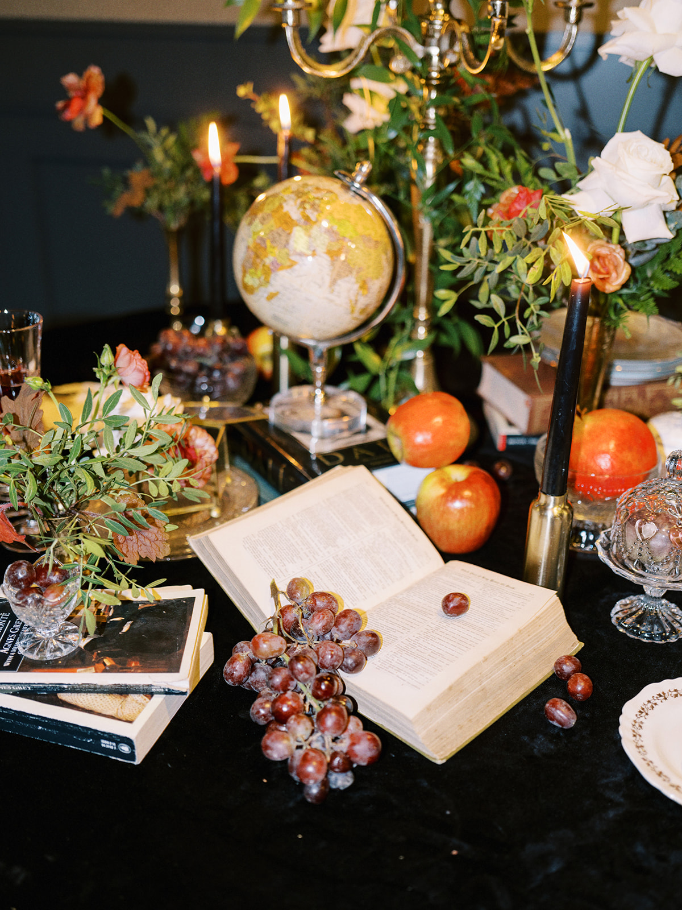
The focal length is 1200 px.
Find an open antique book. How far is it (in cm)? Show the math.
Pixel: (398, 603)
Edges: (248, 513), (528, 691)
Span in pixels = sqrt((528 - 248)^2 + (691 - 513)^2) = 332 px
Physical span: about 25.4 cm
Distance from the camera = focal length * physical span / span in pixels = 1200 * 25.4 / 332 = 91.8 cm
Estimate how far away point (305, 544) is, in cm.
95.3
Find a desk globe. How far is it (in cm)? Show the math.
Pixel: (320, 282)
Edges: (317, 438), (320, 178)
Span in pixels = sqrt((320 - 317)^2 + (438 - 178)^2) = 260 px
Physical span: about 23.9 cm
Distance from the camera = focal length * physical span / span in pixels = 1200 * 23.9 / 260 = 110.3 cm
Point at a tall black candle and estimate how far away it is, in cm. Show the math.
Pixel: (568, 381)
Edges: (553, 494), (577, 247)
Span in pixels = sqrt((577 - 553)^2 + (494 - 247)^2) = 248 px
Physical span: about 18.4 cm
Distance from the camera = focal length * physical span / span in pixels = 1200 * 18.4 / 248 = 89.0 cm
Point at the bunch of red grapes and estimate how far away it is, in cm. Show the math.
Pixel: (308, 687)
Edges: (294, 578), (321, 802)
Span in pixels = sqrt((321 - 294)^2 + (802 - 578)^2) = 226 px
Physical span: about 15.4 cm
Distance from the camera = focal length * physical span / span in pixels = 1200 * 15.4 / 226 = 81.8 cm
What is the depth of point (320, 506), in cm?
98.4
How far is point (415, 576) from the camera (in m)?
0.96
